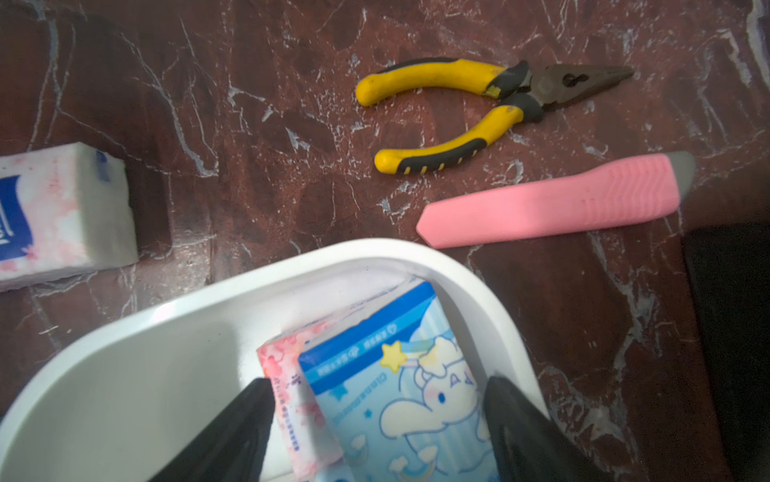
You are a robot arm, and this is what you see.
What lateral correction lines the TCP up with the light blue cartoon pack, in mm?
Estimate: 3 mm right.
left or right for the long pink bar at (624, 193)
Right for the long pink bar.
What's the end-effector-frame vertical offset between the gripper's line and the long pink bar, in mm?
Offset is 43 mm up.
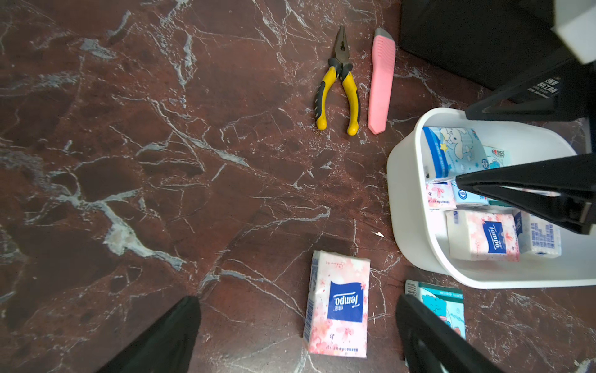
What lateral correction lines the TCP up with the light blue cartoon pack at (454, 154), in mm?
Estimate: 160 mm right.
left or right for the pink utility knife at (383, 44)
Right for the pink utility knife.
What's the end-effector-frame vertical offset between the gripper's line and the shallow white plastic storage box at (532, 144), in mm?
Offset is 13 mm up.
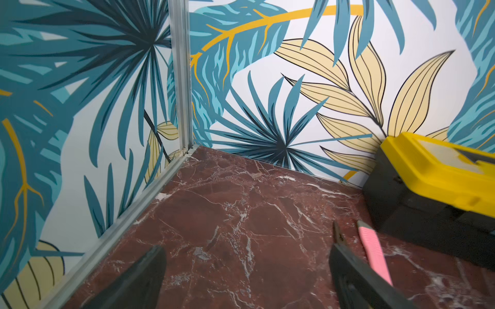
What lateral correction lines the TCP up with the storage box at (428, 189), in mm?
Estimate: 308 mm right.
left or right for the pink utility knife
Right for the pink utility knife.
